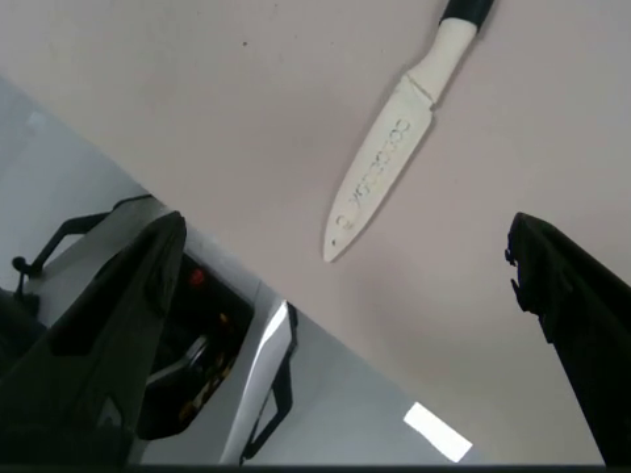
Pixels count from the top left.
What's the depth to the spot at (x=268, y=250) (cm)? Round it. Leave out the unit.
24
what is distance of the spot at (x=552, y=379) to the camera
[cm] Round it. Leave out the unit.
22
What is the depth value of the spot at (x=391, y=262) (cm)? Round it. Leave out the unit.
23
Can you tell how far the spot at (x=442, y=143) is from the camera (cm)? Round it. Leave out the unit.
24
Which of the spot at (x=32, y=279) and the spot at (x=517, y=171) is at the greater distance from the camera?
spot at (x=32, y=279)
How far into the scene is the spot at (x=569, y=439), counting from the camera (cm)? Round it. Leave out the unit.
22
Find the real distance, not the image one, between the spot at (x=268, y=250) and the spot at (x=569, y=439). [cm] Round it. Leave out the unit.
19
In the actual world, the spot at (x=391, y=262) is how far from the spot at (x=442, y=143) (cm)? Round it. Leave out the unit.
7
